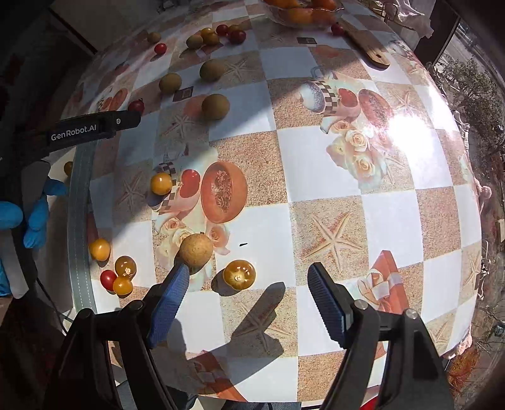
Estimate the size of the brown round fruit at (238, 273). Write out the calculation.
Real size ≈ 2.2 cm
Endpoints: (228, 263), (250, 285)
Size in pixels = sqrt((250 - 228)^2 + (285 - 263)^2) = 31 px
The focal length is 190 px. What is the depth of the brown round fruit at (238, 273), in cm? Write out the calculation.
Depth = focal length * real size / size in pixels = 190 * 2.2 / 31 = 13.5 cm
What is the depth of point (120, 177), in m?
0.187
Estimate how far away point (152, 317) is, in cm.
6.5
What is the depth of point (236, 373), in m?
0.137
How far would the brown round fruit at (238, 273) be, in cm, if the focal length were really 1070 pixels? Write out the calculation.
Depth = focal length * real size / size in pixels = 1070 * 2.2 / 31 = 75.9 cm
